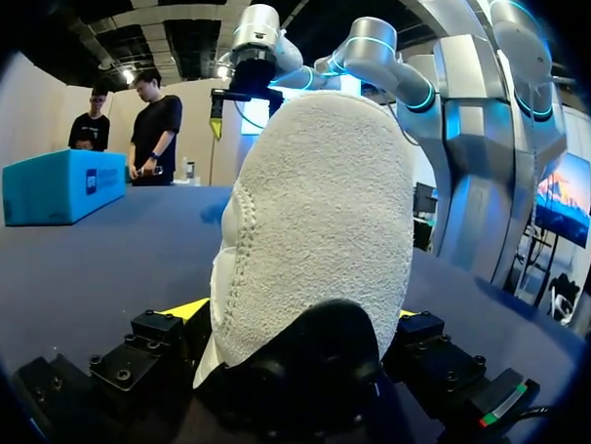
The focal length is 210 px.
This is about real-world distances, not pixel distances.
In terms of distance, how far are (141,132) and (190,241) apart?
140.9 cm

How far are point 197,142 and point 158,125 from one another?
2.916 ft

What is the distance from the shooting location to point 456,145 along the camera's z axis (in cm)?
41.1

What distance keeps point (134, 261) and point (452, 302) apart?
0.352 m

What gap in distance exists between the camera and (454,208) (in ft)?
1.725

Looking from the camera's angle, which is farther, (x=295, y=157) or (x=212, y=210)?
(x=212, y=210)

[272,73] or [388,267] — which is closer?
[388,267]

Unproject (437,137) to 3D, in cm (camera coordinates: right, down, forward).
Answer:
(42.2, -25.2, 46.7)

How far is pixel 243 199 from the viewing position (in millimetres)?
62

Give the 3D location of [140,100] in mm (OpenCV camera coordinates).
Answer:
(-1848, -1494, 1633)

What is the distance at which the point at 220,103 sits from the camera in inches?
11.79

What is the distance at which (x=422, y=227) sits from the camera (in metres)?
2.108

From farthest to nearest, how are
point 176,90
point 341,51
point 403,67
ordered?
point 176,90 → point 341,51 → point 403,67

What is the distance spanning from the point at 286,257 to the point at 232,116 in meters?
2.316

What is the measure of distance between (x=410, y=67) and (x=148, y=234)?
0.721m

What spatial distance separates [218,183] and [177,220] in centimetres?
189.2

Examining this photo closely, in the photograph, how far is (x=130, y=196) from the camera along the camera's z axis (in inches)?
20.06

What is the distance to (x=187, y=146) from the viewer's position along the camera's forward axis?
1.916 metres

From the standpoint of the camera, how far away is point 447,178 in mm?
539

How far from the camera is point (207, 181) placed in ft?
6.720

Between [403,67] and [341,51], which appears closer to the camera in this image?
[403,67]

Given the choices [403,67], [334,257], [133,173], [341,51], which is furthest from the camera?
[133,173]

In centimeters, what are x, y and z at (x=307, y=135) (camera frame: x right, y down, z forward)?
(0.4, -2.6, 5.9)
